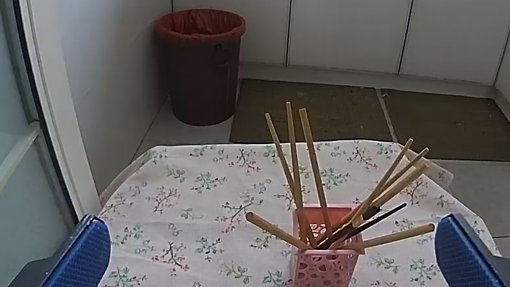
Prompt: To get to the brown waste bin @ <197, 39>, what vertical direction in the photo does the pink holder @ <324, 274> need to move in?
A: up B: down
Response: A

Prompt: Hey, can you tell me whether the pink holder @ <324, 274> is closer to the camera or farther from it than the brown waste bin @ <197, 39>?
A: farther B: closer
Response: B

Prompt: Moving the pink holder @ <324, 274> toward the brown waste bin @ <197, 39>: is that a move to the left or to the right in this view?
A: right B: left
Response: B

